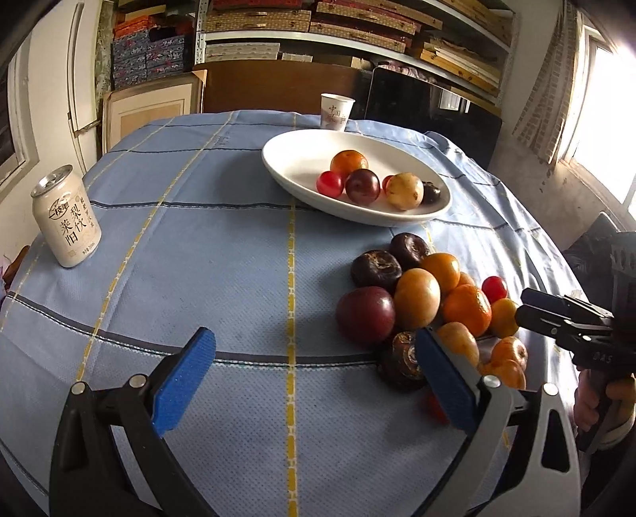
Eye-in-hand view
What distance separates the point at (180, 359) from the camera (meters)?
About 0.077 meters.

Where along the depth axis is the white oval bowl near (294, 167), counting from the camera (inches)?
That's 12.3 inches.

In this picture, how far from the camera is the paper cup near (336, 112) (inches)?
About 17.2 inches from the camera.

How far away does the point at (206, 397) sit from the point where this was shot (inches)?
About 4.8 inches.

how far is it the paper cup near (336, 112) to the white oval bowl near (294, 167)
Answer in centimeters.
23.2 centimeters or so.

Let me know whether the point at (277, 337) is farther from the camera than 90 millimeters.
yep

